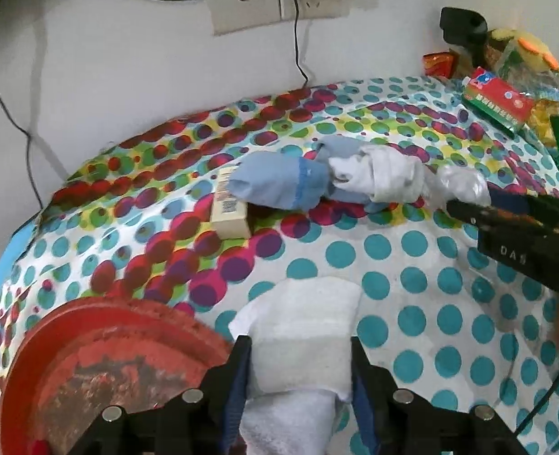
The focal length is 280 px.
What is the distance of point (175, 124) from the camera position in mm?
317

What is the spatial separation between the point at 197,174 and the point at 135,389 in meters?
0.216

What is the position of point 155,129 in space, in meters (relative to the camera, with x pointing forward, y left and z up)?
(0.308, 0.154, 0.125)

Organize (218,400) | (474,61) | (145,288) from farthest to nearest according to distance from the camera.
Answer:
(474,61), (145,288), (218,400)

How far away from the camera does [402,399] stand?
65mm

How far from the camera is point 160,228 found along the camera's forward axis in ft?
0.821

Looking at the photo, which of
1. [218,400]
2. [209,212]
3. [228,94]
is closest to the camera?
[218,400]

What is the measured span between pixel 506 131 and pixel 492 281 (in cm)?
29.0

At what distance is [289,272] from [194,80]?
0.260 m

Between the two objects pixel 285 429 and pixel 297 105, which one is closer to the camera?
pixel 285 429

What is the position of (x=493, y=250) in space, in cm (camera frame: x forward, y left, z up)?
(14.0, -13.7, -1.0)

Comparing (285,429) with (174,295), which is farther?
(174,295)

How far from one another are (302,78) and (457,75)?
1.052 feet

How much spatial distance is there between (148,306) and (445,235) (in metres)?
0.249

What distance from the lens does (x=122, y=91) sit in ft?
0.863

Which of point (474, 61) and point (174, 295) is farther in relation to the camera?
point (474, 61)

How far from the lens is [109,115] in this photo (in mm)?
276

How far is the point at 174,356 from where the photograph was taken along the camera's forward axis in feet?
0.594

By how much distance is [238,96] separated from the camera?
34.2 cm

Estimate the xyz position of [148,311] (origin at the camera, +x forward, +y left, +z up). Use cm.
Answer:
(16.6, 8.9, -5.3)

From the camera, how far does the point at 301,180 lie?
0.635ft

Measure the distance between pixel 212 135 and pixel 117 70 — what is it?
0.494 feet

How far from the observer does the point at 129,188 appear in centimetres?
28.9
